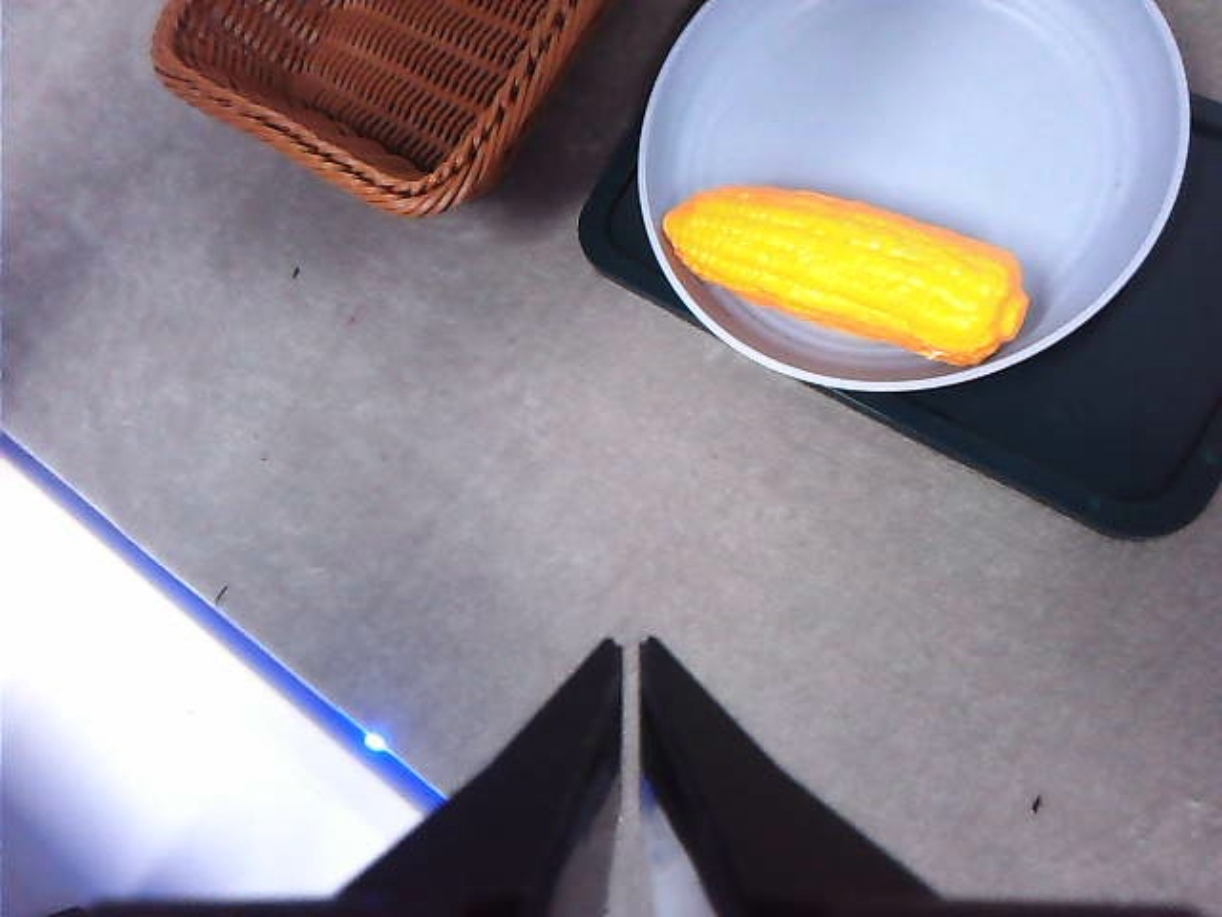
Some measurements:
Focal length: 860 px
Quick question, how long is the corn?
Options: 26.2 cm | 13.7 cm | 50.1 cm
13.7 cm
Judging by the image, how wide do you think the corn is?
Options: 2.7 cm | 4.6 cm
4.6 cm
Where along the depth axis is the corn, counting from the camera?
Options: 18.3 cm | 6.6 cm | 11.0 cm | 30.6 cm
30.6 cm
